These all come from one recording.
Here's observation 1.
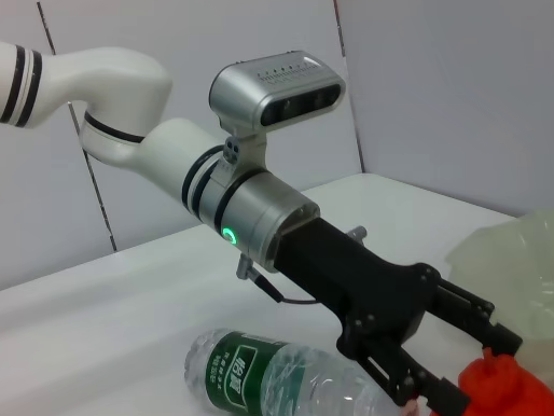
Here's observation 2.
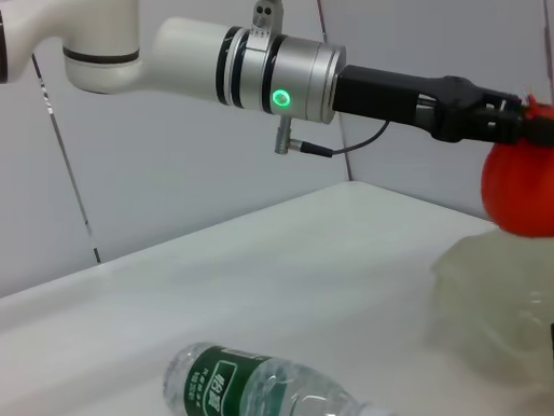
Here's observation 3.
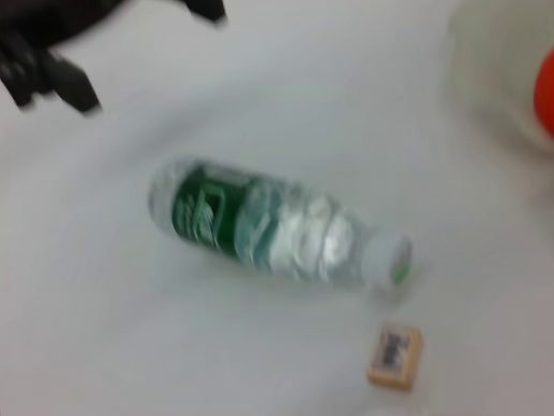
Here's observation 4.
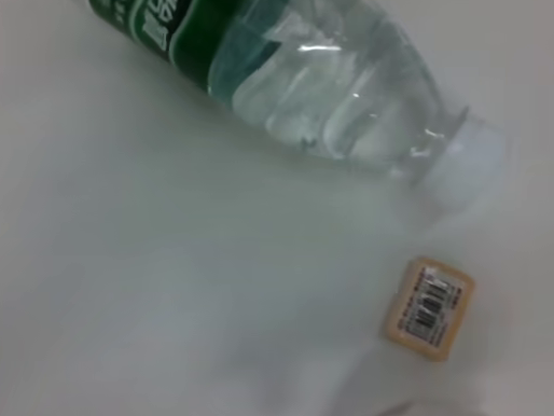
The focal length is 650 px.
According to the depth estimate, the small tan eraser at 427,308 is 23.1 cm from the camera.
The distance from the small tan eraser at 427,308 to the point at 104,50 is 16.3 cm.
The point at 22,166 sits 25.6 cm from the camera.
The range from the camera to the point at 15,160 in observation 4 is 25.7 cm.
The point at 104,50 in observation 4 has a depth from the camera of 26.7 cm.
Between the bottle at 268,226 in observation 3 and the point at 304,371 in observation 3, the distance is 8.5 cm.
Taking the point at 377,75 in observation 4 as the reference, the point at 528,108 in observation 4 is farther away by 4.7 cm.
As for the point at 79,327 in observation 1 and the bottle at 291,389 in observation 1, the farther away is the point at 79,327 in observation 1.
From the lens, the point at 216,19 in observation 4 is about 21.0 cm away.
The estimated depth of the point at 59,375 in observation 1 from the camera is 61.9 cm.
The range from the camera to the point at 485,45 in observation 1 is 72.1 cm.
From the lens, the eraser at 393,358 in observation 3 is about 34.7 cm away.
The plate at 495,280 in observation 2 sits 57.1 cm from the camera.
